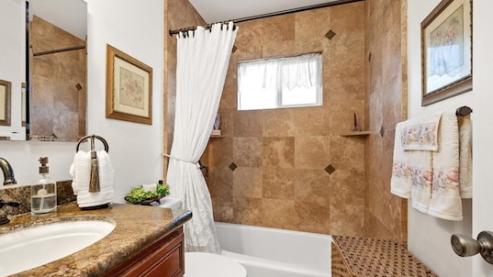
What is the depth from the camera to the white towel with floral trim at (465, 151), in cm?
87.9
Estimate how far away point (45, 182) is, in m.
0.929
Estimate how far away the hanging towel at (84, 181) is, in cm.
100.7
